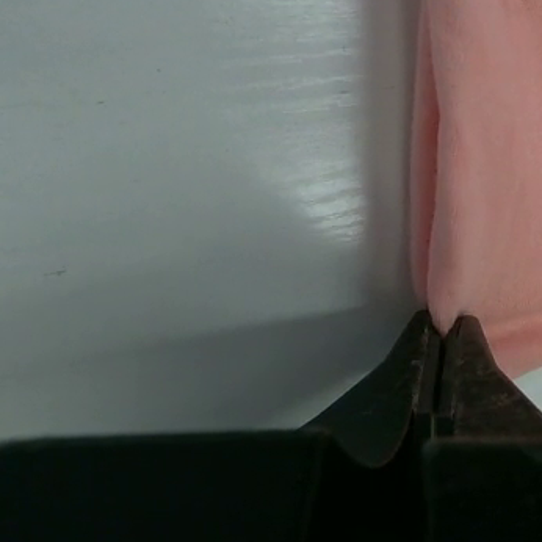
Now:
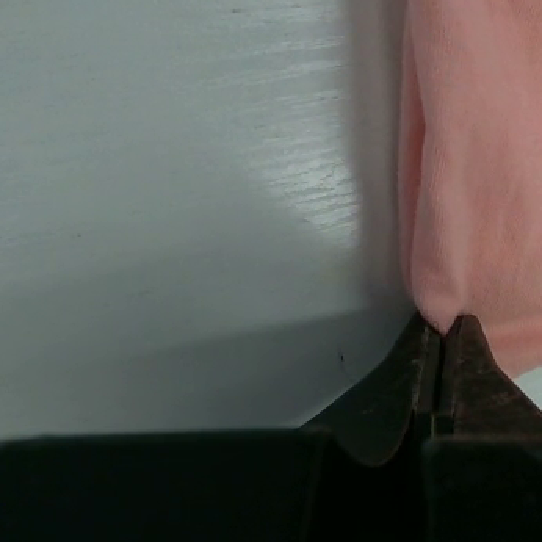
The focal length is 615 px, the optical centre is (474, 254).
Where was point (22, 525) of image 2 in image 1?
on the gripper
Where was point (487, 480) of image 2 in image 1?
on the gripper
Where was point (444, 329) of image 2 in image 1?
on the gripper
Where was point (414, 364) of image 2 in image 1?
on the gripper
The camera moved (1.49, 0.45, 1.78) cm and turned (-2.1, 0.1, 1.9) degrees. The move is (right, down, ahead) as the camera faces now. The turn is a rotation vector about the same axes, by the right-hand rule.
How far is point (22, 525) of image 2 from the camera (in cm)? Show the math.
In image 1: it moves with the camera, so can't triangulate
Depth by eye ~ 3.1 cm
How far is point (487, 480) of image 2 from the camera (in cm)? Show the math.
In image 1: it moves with the camera, so can't triangulate
Depth by eye ~ 3.3 cm
